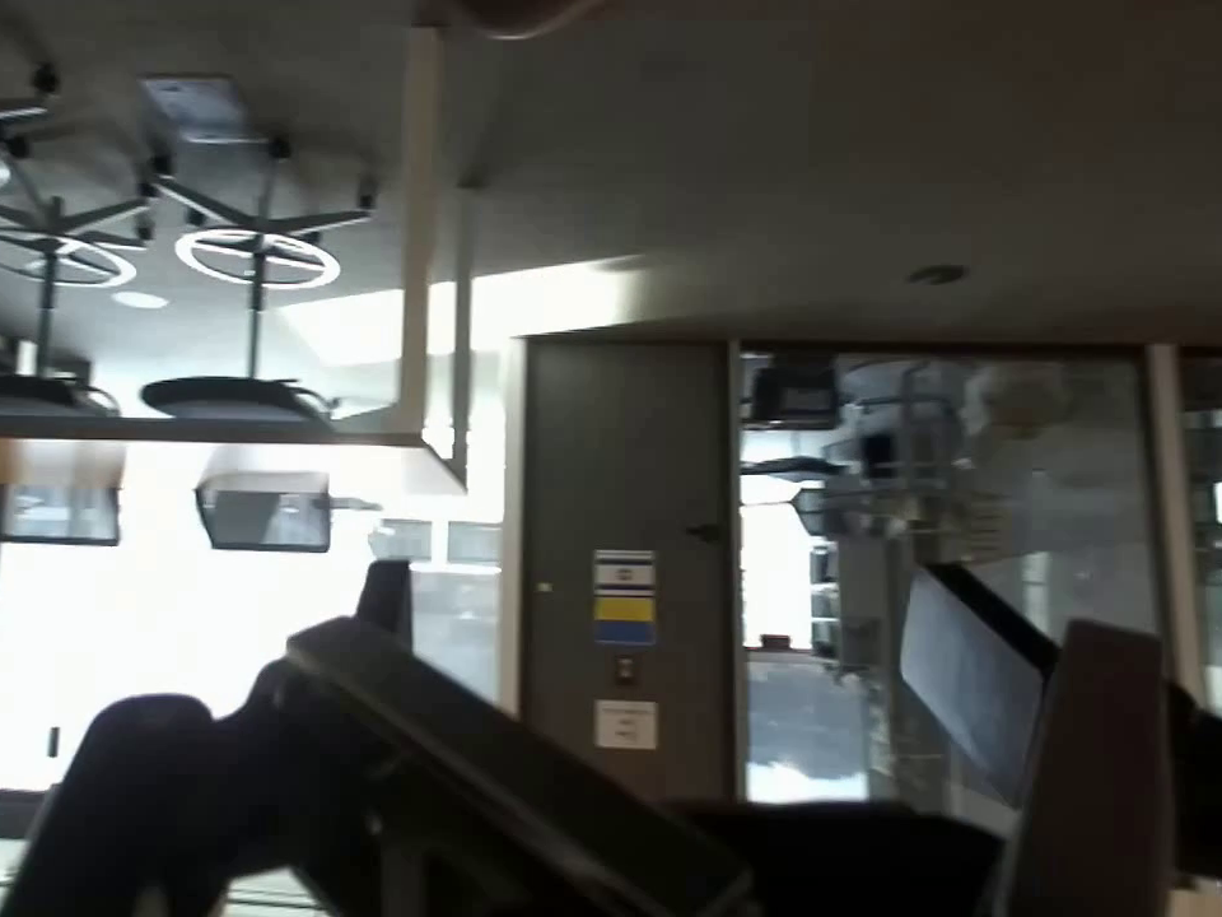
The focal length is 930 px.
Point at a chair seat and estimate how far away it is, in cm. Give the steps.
Pixel: (236, 399)
Edges: (140, 395), (307, 402)
Size in pixels = sqrt((307 - 140)**2 + (402 - 395)**2) = 167 px
Actual size ~ 51.4 cm
Depth = focal length * actual size / size in pixels = 930 * 51.4 / 167 = 286.2 cm
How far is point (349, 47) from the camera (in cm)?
236.7
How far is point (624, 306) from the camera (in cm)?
443.6
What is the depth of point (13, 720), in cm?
506.8
